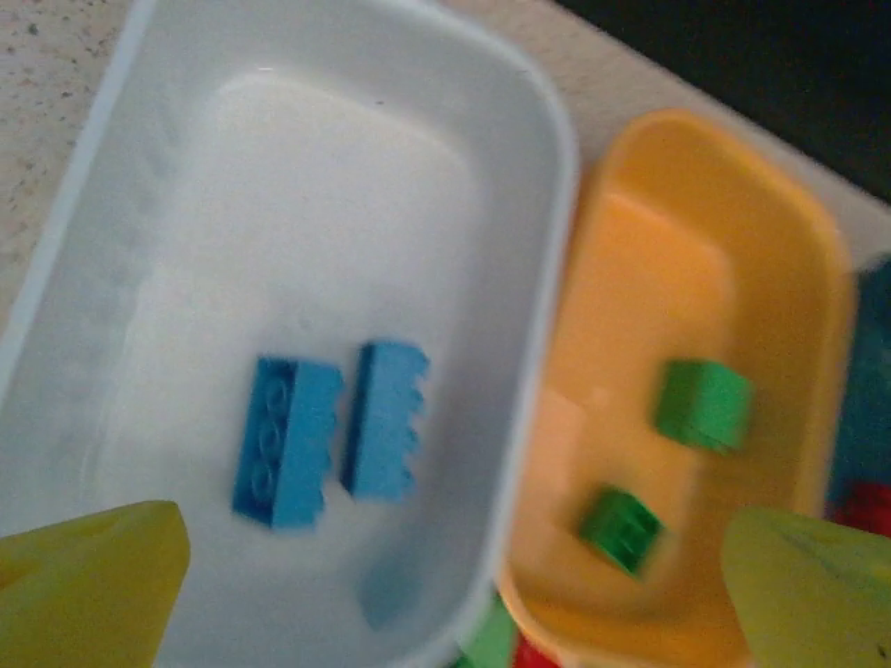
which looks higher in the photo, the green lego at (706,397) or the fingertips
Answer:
the green lego at (706,397)
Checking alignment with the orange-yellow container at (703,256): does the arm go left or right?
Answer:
right
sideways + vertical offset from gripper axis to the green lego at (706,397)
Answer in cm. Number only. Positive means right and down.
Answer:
13.2, 8.5
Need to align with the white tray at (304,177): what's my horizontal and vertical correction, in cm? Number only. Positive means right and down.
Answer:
-6.8, -2.5
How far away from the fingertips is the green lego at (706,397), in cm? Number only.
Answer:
23.2
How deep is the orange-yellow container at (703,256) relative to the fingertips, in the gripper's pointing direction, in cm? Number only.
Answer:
25.0
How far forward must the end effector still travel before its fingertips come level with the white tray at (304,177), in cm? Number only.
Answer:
17.9
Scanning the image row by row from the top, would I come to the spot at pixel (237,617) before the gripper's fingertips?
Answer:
no
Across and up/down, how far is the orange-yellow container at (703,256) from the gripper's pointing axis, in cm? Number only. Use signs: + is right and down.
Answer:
15.2, 3.5
